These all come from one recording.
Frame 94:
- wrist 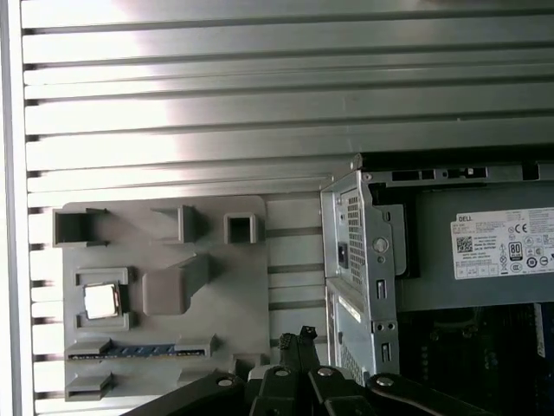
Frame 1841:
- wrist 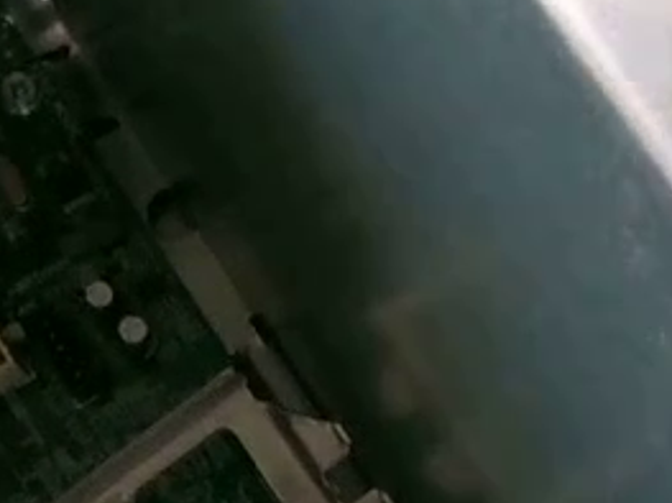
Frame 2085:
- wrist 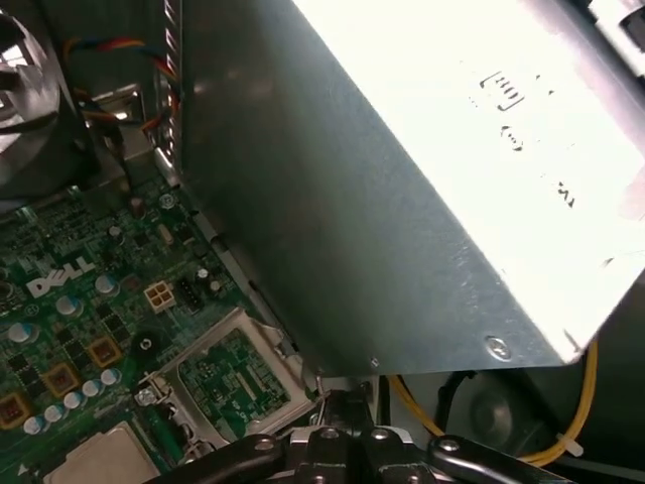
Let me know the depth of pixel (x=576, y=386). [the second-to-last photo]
Around 2.5 inches.

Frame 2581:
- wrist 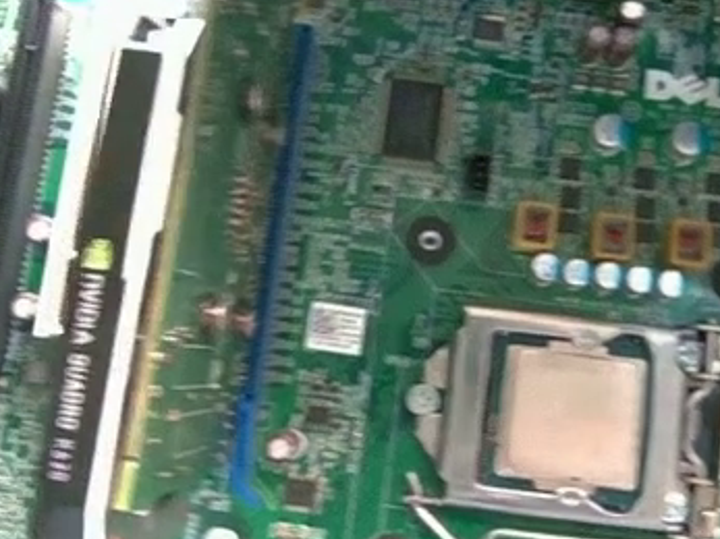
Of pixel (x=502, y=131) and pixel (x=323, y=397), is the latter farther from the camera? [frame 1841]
Yes.

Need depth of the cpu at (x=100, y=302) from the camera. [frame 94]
Somewhere near 13.8 inches.

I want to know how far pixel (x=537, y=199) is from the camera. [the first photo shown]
8.8 inches, roughly.

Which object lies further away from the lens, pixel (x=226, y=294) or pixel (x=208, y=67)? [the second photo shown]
It's pixel (x=226, y=294).

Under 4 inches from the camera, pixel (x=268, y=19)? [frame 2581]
No.

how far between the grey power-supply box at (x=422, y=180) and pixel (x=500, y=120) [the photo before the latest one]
~1.0 inches

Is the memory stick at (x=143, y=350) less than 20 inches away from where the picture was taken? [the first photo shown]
Yes.

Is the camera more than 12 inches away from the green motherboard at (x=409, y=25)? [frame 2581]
No.

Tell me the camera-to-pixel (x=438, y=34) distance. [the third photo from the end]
I'd estimate 2.2 inches.

